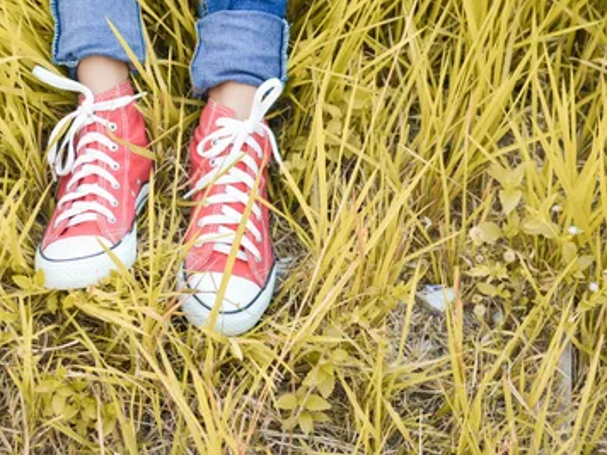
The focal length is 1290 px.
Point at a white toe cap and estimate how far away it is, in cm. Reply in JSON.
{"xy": [75, 247], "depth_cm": 126.2}
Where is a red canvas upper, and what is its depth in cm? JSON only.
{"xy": [205, 210], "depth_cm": 129.8}
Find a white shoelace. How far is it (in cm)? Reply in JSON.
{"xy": [236, 174], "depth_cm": 131.0}
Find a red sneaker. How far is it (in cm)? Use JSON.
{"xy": [224, 218], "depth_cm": 129.2}
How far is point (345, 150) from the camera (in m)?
1.332
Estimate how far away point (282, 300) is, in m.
1.301
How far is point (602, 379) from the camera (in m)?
1.223
